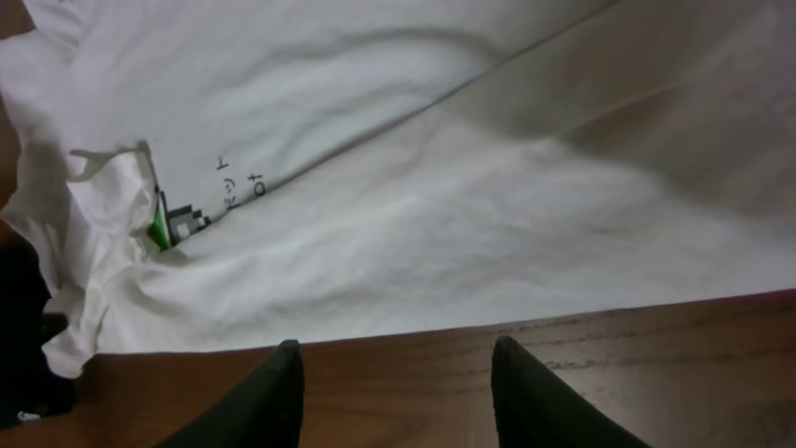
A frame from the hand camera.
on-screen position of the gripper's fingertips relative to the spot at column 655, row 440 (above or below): above
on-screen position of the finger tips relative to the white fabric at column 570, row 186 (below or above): below
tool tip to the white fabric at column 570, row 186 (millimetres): 117
